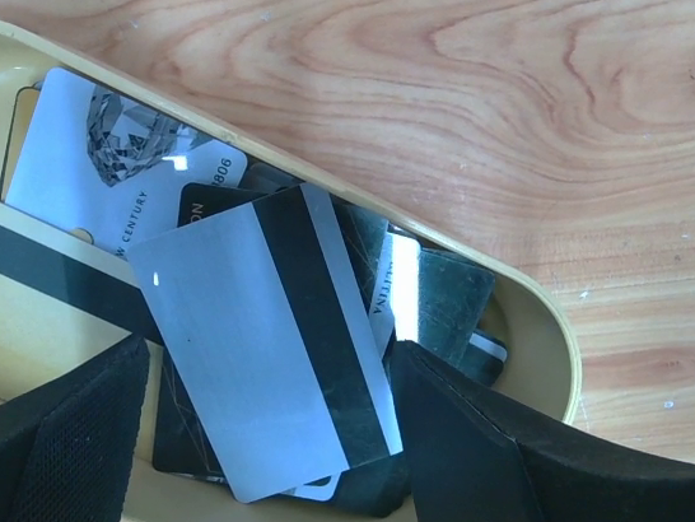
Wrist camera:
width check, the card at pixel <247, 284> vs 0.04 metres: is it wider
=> Yes
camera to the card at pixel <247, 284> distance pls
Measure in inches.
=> 5.7
